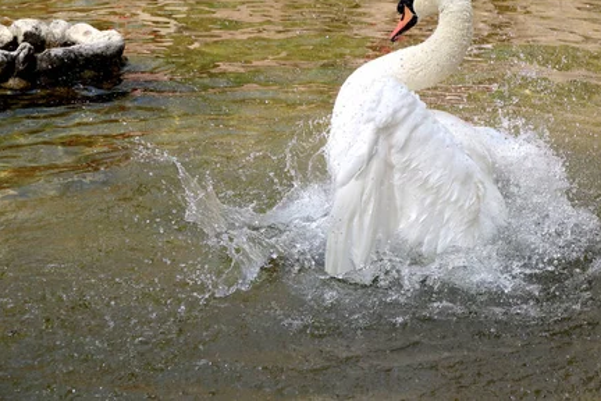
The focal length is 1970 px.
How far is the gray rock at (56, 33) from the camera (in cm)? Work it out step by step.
Opposite edges: (58, 19), (58, 47)
Real size ≈ 18.3 cm
Size in pixels = 47 - 19 = 28 px
Depth = focal length * real size / size in pixels = 1970 * 18.3 / 28 = 1287.5 cm
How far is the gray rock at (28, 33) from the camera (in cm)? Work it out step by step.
Opposite edges: (10, 27), (45, 27)
Real size ≈ 22.6 cm
Size in pixels = 45 - 10 = 35 px
Depth = focal length * real size / size in pixels = 1970 * 22.6 / 35 = 1272.1 cm
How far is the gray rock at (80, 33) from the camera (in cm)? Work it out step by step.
Opposite edges: (65, 35), (99, 31)
Real size ≈ 22.0 cm
Size in pixels = sqrt((99 - 65)^2 + (35 - 31)^2) = 34 px
Depth = focal length * real size / size in pixels = 1970 * 22.0 / 34 = 1274.7 cm
